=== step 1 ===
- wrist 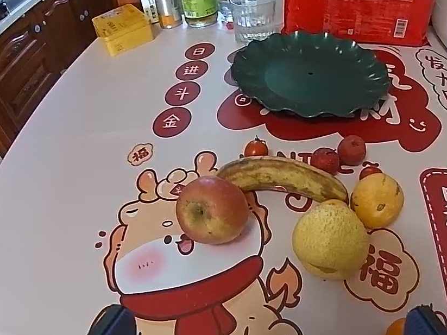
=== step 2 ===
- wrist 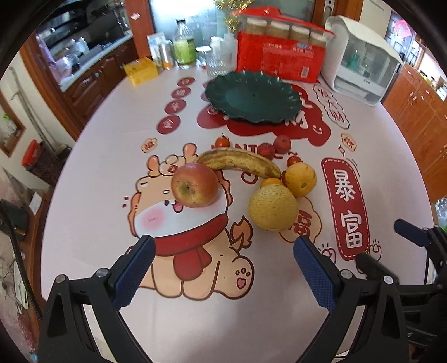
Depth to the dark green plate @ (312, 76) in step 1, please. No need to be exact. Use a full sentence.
Looking through the camera, the dark green plate @ (312, 76) in step 1 is about 0.47 m away.
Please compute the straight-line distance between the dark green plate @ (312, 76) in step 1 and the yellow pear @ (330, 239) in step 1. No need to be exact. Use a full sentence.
Taking depth into account, the dark green plate @ (312, 76) in step 1 and the yellow pear @ (330, 239) in step 1 are 0.32 m apart.
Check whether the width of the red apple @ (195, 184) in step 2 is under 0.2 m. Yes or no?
yes
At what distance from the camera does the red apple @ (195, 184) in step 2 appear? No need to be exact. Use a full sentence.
The distance between the lens and the red apple @ (195, 184) in step 2 is 0.22 m.
